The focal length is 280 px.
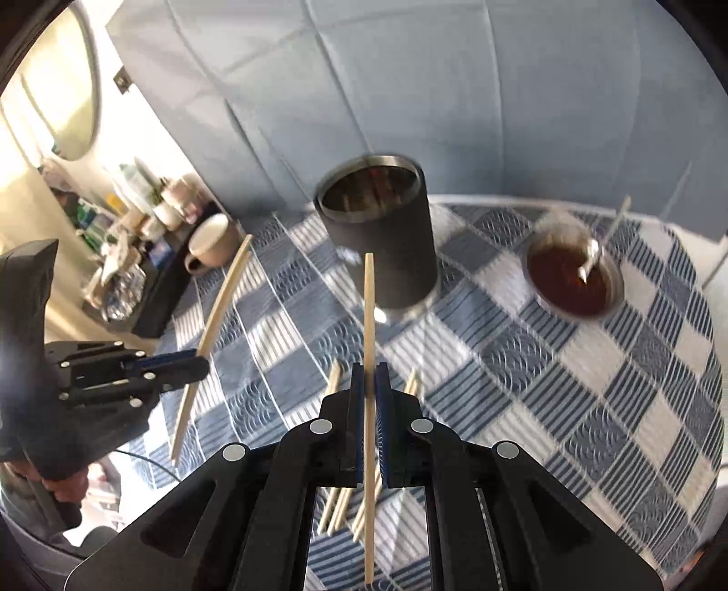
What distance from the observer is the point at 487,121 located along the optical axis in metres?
0.29

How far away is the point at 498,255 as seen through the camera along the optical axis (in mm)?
353

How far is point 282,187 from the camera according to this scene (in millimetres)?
488

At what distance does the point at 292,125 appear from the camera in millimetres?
363

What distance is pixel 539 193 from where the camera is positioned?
35.9 cm

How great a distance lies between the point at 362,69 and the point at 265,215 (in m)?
0.38

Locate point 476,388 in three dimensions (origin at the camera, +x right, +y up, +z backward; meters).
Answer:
(0.121, -0.092, -0.274)

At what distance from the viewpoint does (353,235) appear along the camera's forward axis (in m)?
0.24

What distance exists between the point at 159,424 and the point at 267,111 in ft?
1.79

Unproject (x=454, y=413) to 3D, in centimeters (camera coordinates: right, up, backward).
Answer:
(9.6, -11.6, -26.8)

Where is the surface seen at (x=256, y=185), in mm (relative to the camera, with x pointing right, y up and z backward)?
(-212, 234, -494)

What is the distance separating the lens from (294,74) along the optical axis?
28.2 cm

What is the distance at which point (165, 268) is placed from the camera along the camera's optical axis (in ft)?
1.55

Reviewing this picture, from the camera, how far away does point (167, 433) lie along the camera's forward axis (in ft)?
1.11

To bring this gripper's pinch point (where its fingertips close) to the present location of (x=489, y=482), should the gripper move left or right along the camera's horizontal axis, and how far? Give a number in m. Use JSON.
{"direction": "right", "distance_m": 0.034}

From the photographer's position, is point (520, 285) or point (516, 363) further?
point (520, 285)

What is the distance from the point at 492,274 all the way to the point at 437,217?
136 millimetres

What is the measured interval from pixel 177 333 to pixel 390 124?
514 millimetres

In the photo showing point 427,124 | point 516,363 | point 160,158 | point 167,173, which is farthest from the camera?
point 167,173

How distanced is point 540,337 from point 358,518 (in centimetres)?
28.7

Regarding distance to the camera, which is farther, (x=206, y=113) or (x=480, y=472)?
(x=206, y=113)

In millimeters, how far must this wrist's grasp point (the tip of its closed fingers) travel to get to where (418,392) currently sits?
183

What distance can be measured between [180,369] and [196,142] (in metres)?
0.49

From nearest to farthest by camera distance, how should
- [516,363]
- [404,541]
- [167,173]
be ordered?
1. [404,541]
2. [516,363]
3. [167,173]

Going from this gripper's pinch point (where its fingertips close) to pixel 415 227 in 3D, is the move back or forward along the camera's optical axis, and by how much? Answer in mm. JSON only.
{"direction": "forward", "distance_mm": 116}

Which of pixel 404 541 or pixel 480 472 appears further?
pixel 404 541

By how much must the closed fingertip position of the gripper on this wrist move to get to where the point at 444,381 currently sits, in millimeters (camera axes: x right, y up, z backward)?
(87, -50, -160)
